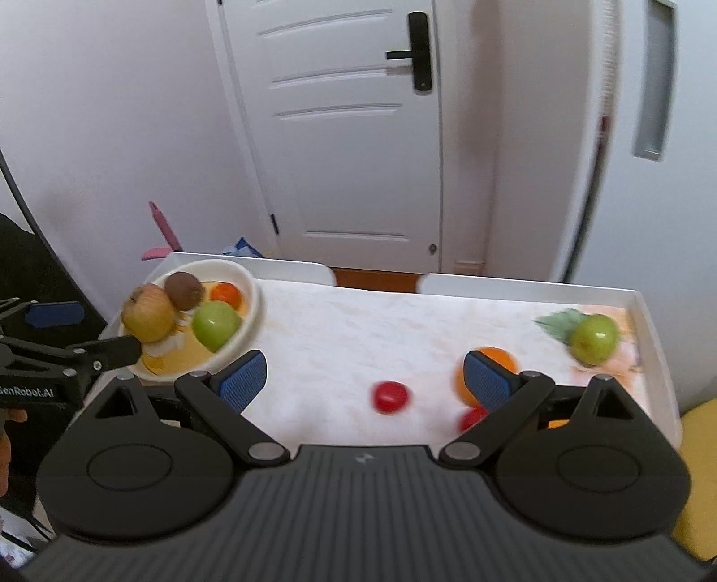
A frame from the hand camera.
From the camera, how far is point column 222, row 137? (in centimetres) I'd estimate 117.1 centimetres.
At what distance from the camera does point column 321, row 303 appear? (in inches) Depth: 15.9 inches.
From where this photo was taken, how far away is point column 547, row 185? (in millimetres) That's 438 millimetres.
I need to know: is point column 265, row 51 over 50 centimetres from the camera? yes
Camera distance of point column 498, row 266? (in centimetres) Close to 98.7 centimetres.
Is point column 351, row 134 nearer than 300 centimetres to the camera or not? yes
